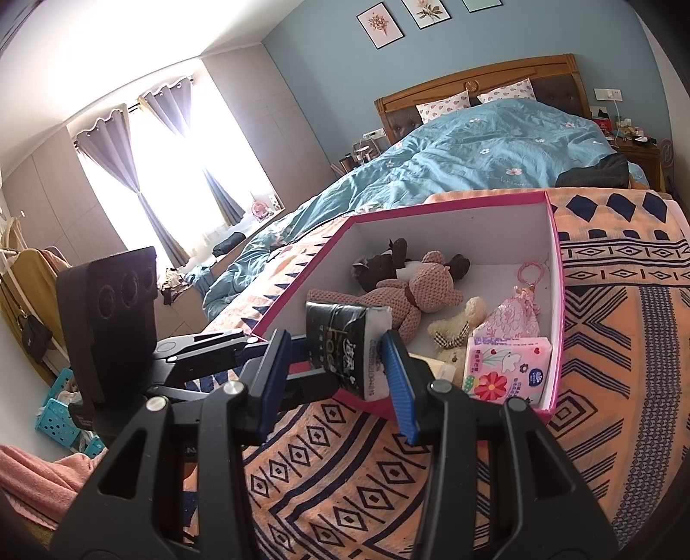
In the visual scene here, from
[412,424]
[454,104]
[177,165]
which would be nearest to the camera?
[412,424]

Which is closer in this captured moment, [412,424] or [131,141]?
[412,424]

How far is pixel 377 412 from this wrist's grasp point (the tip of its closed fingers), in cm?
15.7

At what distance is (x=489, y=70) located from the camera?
1192 mm

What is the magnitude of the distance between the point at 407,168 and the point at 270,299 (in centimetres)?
100.1

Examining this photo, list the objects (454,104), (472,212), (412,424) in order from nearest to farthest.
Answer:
(412,424) → (472,212) → (454,104)

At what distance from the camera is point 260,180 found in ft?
8.121

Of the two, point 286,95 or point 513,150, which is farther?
point 286,95

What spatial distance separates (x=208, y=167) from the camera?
87.90 inches

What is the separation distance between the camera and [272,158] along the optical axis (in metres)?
2.429

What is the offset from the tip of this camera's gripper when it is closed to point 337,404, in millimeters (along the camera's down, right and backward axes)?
(115, 1, -151)

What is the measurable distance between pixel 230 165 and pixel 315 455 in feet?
8.778

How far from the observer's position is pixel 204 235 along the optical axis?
92.46 inches

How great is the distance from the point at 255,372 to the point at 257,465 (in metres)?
0.259

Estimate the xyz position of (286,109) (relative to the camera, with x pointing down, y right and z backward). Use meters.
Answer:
(-1.761, -0.517, -2.451)

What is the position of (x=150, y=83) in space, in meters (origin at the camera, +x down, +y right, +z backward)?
(-1.932, -1.889, -1.690)

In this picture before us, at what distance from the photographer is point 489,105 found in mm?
1200

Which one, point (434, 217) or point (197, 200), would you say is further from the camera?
point (197, 200)

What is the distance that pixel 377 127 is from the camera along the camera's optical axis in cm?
221.2

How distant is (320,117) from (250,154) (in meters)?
0.851

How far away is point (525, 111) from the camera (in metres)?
1.013

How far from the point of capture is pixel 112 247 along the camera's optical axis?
1.507 m

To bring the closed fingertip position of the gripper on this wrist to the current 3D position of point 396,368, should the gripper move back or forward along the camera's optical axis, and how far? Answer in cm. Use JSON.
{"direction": "back", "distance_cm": 3.7}

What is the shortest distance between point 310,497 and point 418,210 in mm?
360

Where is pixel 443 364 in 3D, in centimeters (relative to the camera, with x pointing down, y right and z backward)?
(7.6, 8.9, -19.8)

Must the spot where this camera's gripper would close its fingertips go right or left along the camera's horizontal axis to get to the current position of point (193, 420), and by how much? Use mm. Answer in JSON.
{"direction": "left", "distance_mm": 44}

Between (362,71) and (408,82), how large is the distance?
1.516 feet
